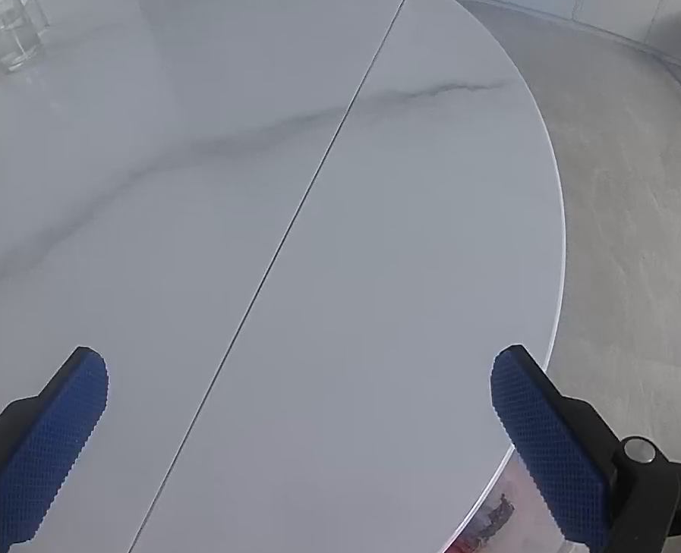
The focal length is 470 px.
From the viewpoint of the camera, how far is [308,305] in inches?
14.66

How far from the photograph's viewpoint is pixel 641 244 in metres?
1.245

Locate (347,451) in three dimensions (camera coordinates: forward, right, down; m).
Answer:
(0.319, 0.007, 0.126)

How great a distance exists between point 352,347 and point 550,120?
147.7 cm

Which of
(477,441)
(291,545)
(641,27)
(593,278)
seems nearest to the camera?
(291,545)

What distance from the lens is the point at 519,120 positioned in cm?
46.5

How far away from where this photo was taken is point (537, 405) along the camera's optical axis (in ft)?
0.312

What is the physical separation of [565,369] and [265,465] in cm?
99.8

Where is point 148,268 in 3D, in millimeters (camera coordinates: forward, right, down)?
(389, -169, -5)

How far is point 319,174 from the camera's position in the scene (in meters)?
0.435

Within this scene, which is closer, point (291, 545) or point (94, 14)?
point (291, 545)

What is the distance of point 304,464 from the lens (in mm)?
315

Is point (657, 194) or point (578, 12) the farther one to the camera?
point (578, 12)

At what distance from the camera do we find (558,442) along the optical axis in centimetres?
8.5

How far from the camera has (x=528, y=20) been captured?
1788mm

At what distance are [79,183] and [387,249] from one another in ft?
1.080

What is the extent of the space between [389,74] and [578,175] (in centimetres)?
113.2

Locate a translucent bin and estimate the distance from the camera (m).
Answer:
(497, 548), 0.595 m
